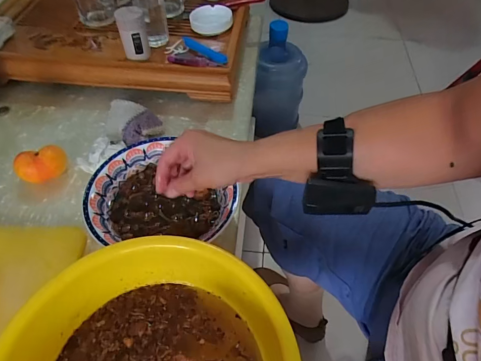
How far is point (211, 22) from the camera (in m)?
0.72
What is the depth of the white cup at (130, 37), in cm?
62.8
